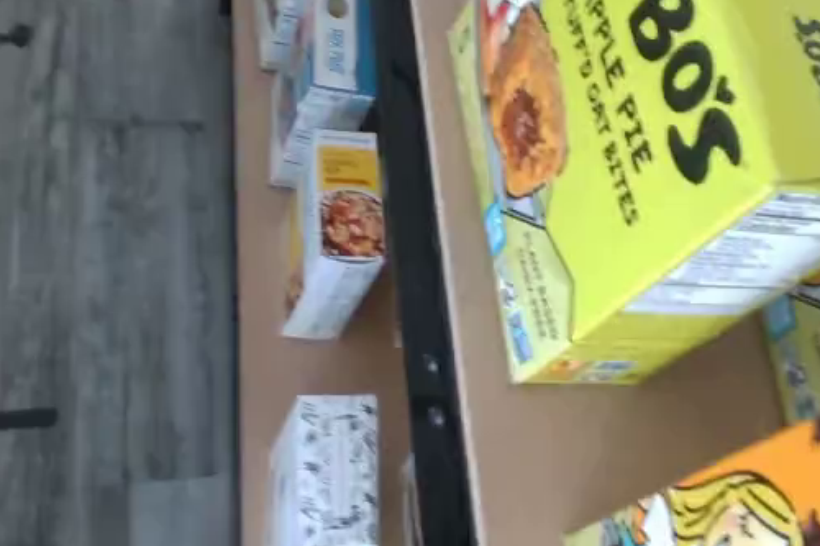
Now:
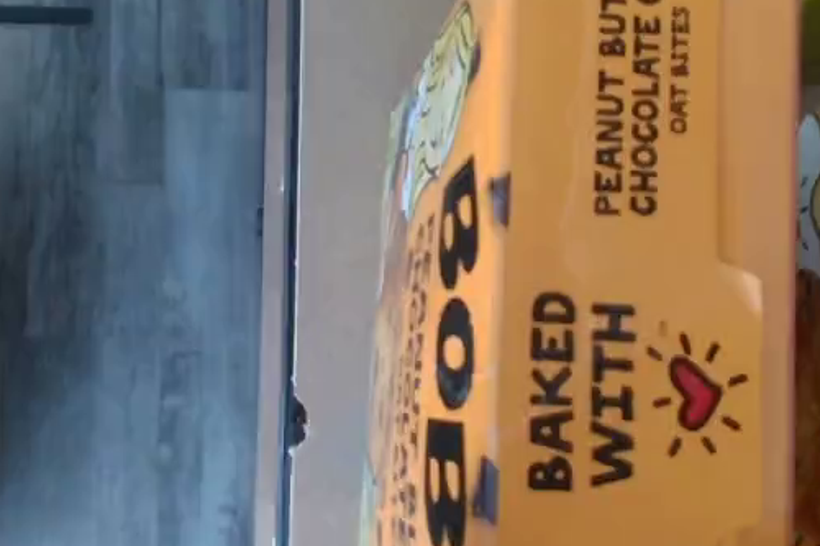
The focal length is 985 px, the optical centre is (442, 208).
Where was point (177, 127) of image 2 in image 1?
[145, 523]
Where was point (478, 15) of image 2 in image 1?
[797, 495]
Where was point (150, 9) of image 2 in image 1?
[116, 402]
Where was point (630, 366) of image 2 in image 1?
out of view
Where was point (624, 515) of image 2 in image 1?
out of view
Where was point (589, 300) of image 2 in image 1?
out of view
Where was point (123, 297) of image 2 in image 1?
out of view
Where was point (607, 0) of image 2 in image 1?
out of view
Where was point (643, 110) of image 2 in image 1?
out of view
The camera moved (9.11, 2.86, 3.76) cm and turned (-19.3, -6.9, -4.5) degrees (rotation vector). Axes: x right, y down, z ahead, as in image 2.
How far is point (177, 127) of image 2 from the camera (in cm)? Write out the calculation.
In image 1: (145, 523)
Lens distortion: small
With the camera's turn undone = (145, 523) rotated by (19.3, 6.9, 4.5) degrees = (272, 159)
Parallax in x = 272 − 177 = 95 px
Pixels from centre = 272 − 442 = -170 px
Depth = (focal length × move right − pixels from centre × move ahead) ÷ parallax = (985 × 9.11 − (-170) × 3.76) ÷ 95 = (8973.35 − (-639.2)) ÷ 95 = 9612.55 ÷ 95 = 101.2 cm
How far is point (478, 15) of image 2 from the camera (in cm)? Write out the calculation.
In image 1: (797, 495)
Lens distortion: small
With the camera's turn undone = (797, 495) rotated by (19.3, 6.9, 4.5) degrees = (908, 193)
Parallax in x = 908 − 478 = 430 px
Pixels from centre = 908 − 442 = 466 px
Depth = (focal length × move right − pixels from centre × move ahead) ÷ parallax = (985 × 9.11 − 466 × 3.76) ÷ 430 = (8973.35 − 1752.16) ÷ 430 = 7221.19 ÷ 430 = 16.8 cm
